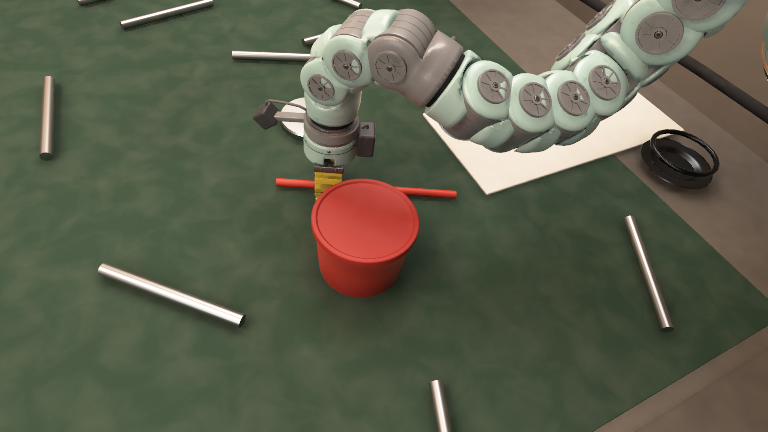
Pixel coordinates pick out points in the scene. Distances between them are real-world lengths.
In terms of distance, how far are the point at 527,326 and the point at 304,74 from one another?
39.6 cm

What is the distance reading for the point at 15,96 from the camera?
2.442 ft

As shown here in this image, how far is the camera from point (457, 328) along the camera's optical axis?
57.9 centimetres

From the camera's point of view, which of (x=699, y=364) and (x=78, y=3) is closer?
(x=699, y=364)

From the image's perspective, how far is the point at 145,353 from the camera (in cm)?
51.7

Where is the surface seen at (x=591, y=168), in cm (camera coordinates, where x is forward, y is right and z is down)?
(79.5, 34.2, -7.8)

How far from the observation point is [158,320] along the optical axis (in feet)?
1.777

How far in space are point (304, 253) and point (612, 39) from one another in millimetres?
437

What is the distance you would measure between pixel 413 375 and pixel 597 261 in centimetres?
31.7

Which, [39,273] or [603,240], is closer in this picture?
[39,273]

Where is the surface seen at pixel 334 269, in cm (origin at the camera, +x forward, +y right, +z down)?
(55.2, -5.7, 6.1)

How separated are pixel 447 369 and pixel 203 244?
338mm

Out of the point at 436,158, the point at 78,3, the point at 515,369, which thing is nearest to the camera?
the point at 515,369

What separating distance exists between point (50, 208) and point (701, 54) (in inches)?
67.38

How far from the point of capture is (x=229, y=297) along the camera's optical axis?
1.870 ft

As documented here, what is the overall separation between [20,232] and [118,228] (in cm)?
11.1

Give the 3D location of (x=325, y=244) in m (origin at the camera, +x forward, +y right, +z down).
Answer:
(0.521, -0.063, 0.031)

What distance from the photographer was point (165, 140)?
0.722 meters

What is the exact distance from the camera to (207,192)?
26.28 inches

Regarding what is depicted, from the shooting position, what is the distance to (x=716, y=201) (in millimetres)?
782

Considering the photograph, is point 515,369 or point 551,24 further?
point 551,24

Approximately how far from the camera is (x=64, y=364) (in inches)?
19.67

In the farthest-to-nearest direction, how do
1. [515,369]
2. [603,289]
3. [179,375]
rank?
[603,289], [515,369], [179,375]
